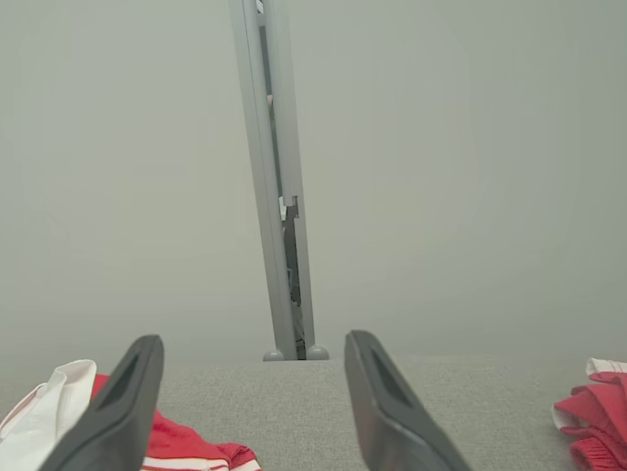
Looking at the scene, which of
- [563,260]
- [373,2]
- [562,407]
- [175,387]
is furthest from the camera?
[563,260]

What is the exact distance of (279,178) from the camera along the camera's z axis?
0.731 metres

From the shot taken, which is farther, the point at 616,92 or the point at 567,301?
the point at 567,301

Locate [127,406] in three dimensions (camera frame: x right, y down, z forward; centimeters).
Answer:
(-3.4, 3.1, 7.5)

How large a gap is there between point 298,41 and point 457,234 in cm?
35.4

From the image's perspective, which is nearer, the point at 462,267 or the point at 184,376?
the point at 184,376

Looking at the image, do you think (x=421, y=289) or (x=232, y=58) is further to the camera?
(x=421, y=289)

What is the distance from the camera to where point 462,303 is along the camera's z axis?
741 mm

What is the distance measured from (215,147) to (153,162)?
0.104m

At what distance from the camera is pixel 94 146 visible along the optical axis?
0.708 m

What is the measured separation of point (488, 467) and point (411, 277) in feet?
1.493

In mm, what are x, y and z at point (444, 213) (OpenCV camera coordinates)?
(186, -29, 711)

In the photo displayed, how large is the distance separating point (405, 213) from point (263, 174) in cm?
22.1

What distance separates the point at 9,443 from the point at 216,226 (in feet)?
1.737

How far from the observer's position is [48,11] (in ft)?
2.190

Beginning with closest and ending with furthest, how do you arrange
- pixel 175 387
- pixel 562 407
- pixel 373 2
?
pixel 562 407
pixel 175 387
pixel 373 2

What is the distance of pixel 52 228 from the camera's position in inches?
29.15

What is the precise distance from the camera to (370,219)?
0.721 meters

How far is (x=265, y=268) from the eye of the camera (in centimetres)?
74.6

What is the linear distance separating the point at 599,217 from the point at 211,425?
61.5cm

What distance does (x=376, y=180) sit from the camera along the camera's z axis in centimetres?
70.6

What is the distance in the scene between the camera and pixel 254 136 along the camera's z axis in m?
0.701

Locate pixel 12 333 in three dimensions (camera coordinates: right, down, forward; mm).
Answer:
(-584, 183, 790)
